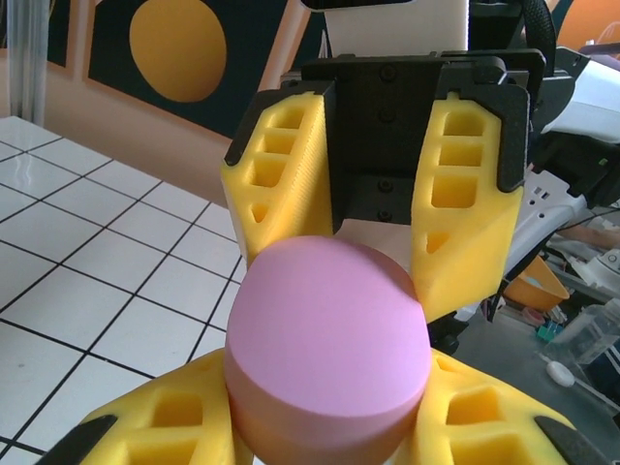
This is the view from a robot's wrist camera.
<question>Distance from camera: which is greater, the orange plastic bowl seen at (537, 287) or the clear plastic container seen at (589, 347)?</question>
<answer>orange plastic bowl</answer>
